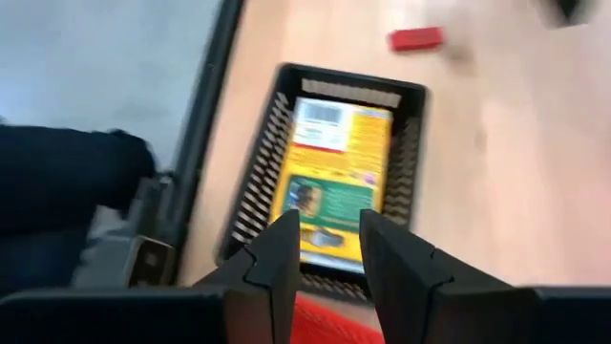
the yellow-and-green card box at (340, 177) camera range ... 9in.
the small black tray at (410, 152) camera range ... 8in.
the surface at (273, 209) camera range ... 9in.
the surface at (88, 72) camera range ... 55in.
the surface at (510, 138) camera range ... 10in.
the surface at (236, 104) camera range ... 11in.
